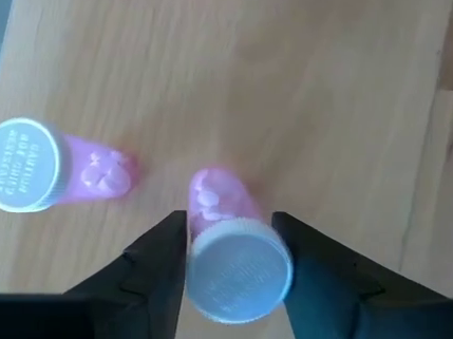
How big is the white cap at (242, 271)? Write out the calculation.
Real size ≈ 2.5 cm
Edge pixels: (187, 271), (293, 271)
Apparent size = 293 − 187 = 106 px
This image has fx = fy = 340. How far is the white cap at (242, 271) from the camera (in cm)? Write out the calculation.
Depth = focal length × real size ÷ apparent size = 340 × 2.5 ÷ 106 = 8.0 cm
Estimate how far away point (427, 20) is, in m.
0.13
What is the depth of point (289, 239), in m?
0.09
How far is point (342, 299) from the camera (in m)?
0.07
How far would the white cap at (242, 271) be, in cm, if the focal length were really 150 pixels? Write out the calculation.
Depth = focal length × real size ÷ apparent size = 150 × 2.5 ÷ 106 = 3.5 cm
